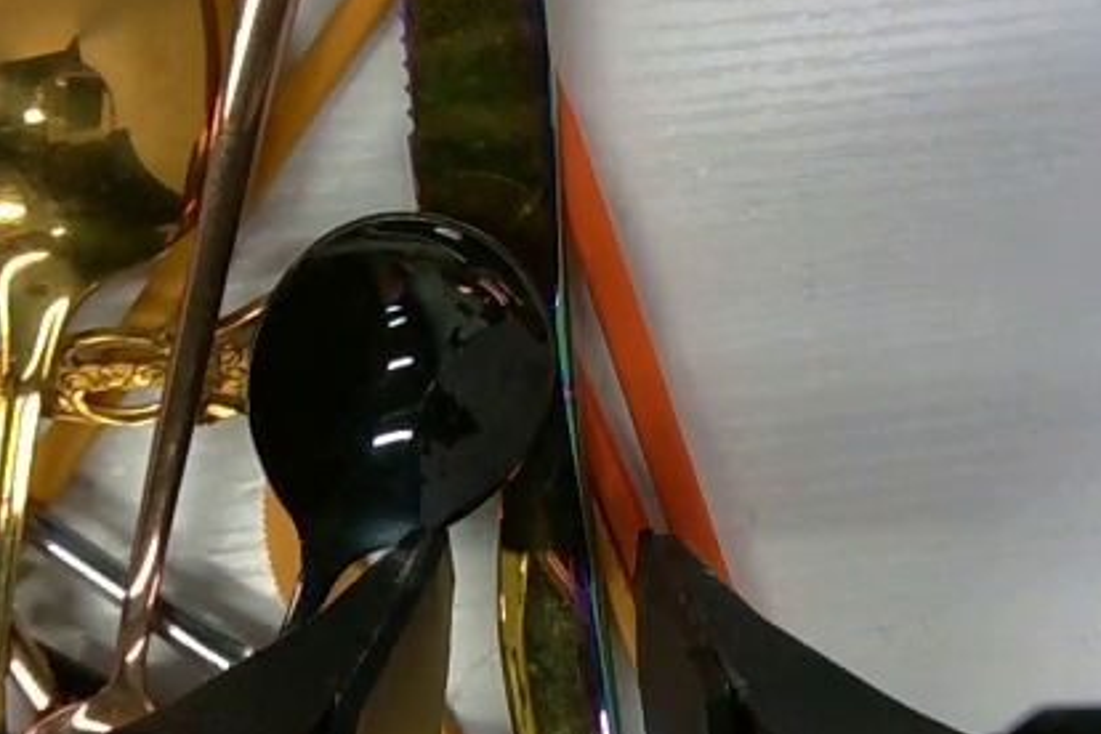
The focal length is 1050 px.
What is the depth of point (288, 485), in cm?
13.2
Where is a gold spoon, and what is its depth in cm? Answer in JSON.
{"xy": [49, 25], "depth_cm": 12.4}
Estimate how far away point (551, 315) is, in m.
0.136
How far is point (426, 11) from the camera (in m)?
0.130
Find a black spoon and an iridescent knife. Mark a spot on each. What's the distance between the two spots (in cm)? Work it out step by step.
Black spoon: pixel (402, 352), depth ≈ 12.7 cm
Iridescent knife: pixel (480, 67), depth ≈ 13.1 cm
Offset across the image ≈ 3.7 cm
Depth offset = 13.1 − 12.7 = 0.4 cm
Distance = √(offset across the image² + depth offset²) = √(3.7² + 0.4²) = 3.7 cm
